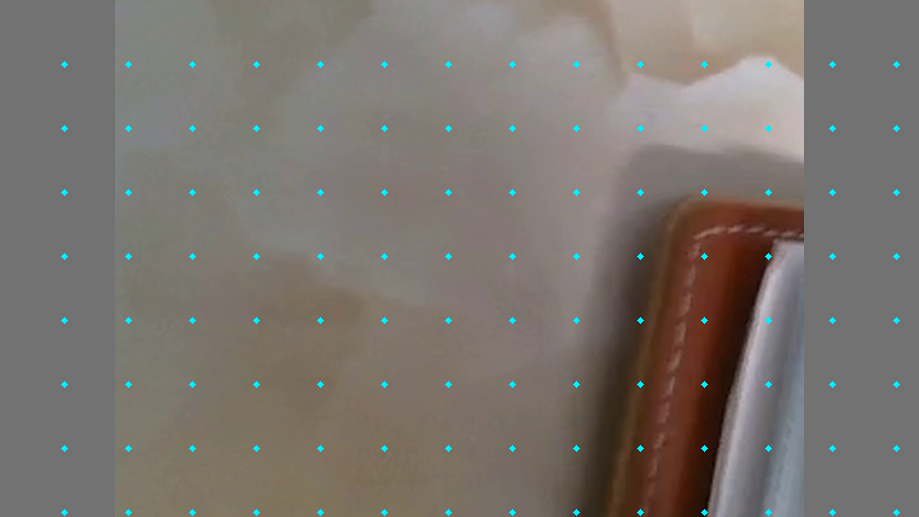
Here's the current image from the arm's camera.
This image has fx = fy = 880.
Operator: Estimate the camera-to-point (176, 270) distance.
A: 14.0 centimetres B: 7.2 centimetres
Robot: B
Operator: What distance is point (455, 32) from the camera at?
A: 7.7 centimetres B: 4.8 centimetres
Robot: A
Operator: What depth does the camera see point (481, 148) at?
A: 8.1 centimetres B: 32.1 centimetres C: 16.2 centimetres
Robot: A
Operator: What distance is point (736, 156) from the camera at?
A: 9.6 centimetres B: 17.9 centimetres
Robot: A
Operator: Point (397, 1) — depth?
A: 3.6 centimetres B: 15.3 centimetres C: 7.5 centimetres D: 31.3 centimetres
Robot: C
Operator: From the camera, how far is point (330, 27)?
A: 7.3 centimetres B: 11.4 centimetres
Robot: A
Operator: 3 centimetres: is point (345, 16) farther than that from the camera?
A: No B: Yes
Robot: B
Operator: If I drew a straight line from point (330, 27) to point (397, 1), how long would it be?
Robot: 0.6 centimetres.
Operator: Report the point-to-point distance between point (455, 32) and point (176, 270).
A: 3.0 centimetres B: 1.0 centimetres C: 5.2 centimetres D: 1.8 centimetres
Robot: A
